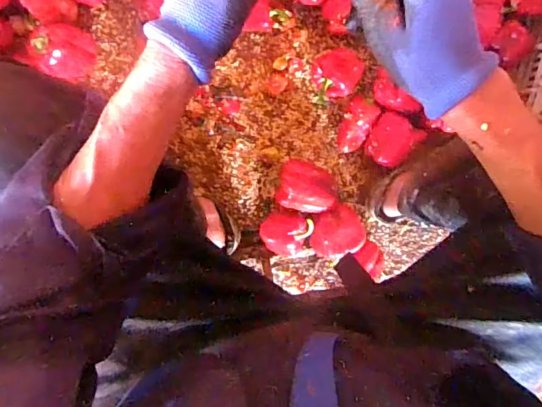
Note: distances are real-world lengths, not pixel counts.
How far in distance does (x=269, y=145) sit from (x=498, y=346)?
505 mm

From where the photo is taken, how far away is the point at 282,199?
2.537 ft

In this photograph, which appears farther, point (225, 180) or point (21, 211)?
point (225, 180)

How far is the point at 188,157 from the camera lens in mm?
818

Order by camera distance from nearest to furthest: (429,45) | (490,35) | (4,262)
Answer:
(429,45) < (4,262) < (490,35)

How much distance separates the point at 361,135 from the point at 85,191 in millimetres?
559

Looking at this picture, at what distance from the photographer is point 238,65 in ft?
2.587

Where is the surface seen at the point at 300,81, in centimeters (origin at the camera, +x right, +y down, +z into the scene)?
(5.4, -22.3, 80.0)

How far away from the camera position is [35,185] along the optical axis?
32.7 cm

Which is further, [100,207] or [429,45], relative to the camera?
[100,207]

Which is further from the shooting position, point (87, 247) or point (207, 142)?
point (207, 142)

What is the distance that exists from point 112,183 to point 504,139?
275mm

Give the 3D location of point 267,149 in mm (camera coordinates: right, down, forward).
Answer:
(-4, -99, 811)

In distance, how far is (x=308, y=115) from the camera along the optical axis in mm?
811

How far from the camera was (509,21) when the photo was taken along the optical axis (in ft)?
2.398

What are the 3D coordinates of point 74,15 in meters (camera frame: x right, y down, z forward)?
(-0.325, -0.315, 0.740)

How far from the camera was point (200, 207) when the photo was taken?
713 mm

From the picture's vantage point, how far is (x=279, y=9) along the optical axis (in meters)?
0.739

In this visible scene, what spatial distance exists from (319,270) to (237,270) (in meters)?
0.384

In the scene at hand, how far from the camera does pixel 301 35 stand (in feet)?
2.554

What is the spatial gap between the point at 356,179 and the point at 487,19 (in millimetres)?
359

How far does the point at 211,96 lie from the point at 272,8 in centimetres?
18.5

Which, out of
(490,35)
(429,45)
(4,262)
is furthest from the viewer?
(490,35)
